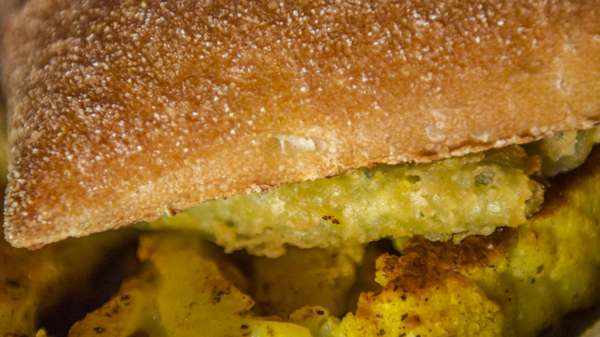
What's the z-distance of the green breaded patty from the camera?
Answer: 12.8 cm
